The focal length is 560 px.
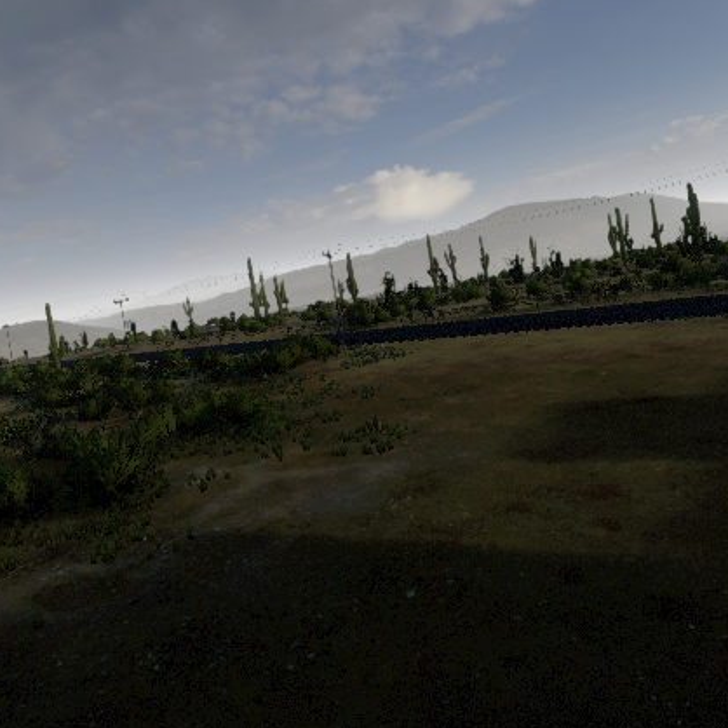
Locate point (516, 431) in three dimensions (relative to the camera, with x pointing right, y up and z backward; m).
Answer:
(4.48, -1.91, -17.47)

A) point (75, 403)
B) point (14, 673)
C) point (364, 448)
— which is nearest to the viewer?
point (14, 673)

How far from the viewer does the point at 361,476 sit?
16106 mm

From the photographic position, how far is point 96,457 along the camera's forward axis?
668 inches

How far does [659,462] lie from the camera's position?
13460 millimetres

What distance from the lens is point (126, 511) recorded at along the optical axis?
16.7 m

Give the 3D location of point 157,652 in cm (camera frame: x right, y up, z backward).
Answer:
(-339, -462, -953)

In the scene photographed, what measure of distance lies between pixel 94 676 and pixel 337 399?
17.5 m

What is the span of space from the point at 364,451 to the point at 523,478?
18.1ft

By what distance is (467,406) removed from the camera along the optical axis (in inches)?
835

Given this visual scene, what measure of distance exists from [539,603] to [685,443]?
295 inches

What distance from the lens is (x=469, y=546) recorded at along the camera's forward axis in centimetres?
1132

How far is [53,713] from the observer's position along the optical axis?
27.9 feet

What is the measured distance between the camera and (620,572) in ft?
31.9

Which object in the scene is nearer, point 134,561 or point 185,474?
point 134,561

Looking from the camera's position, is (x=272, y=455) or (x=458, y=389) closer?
(x=272, y=455)

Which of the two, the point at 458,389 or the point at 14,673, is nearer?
the point at 14,673

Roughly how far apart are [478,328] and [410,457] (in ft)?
79.0

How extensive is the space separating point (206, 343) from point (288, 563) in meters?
62.3

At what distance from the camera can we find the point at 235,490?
16.9 m

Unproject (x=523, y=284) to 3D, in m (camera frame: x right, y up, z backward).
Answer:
(21.10, 10.86, -75.62)

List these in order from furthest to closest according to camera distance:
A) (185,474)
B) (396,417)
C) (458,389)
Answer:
1. (458,389)
2. (396,417)
3. (185,474)

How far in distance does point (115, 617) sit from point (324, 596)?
4052 mm
